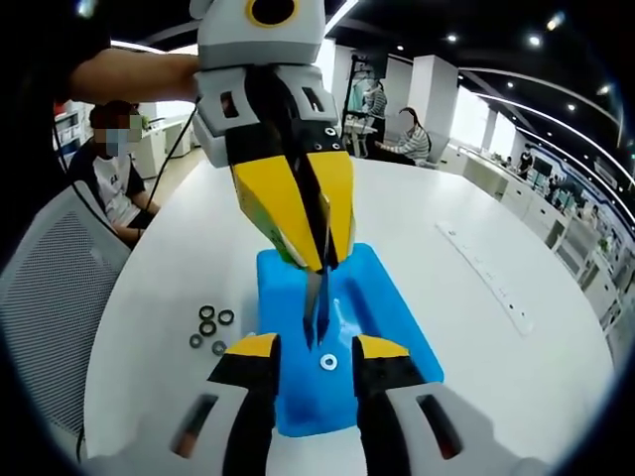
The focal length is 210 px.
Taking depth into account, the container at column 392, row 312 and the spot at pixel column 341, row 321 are 54 millimeters apart.
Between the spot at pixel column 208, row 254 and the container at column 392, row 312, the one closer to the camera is the container at column 392, row 312.
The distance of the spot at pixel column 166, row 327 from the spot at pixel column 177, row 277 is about 76 millimeters.
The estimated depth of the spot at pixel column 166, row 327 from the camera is 167 millimeters.
